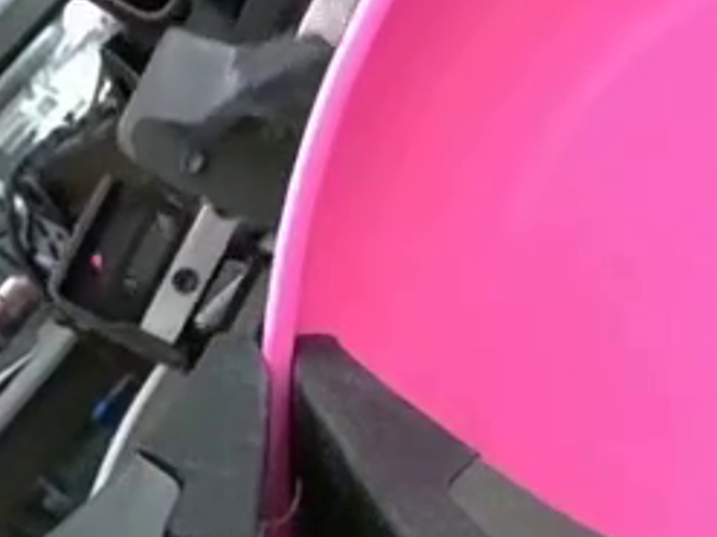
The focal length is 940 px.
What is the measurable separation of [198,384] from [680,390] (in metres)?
0.086

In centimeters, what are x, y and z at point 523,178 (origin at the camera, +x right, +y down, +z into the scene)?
(2.3, -1.3, 14.3)

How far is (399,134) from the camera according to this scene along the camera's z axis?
5.03 inches

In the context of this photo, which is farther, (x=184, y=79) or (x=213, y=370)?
(x=184, y=79)

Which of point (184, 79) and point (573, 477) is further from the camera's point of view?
point (184, 79)

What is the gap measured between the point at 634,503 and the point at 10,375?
0.645 m

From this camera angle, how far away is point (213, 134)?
0.648 ft

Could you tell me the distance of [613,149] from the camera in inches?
5.77

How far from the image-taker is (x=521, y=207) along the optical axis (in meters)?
0.144

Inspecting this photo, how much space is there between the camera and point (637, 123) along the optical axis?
0.482 ft

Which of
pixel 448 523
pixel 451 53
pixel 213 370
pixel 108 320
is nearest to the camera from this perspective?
pixel 448 523

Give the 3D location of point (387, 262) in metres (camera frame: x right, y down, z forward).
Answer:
(0.003, -0.001, 0.131)

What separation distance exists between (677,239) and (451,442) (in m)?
0.080

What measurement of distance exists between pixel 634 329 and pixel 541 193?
24 millimetres

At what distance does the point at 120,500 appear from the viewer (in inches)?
2.65

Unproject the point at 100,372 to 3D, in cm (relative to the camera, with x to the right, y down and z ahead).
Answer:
(-20.4, 8.3, 72.1)

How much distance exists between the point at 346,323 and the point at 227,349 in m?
0.028

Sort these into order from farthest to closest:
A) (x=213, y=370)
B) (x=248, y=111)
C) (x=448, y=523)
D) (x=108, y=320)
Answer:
(x=108, y=320) > (x=248, y=111) > (x=213, y=370) > (x=448, y=523)

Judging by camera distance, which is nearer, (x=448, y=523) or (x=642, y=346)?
(x=448, y=523)

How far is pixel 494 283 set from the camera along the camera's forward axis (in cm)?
14.3

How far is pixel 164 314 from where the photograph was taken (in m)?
0.226

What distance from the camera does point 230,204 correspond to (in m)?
0.209

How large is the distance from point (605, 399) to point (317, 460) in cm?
7.1
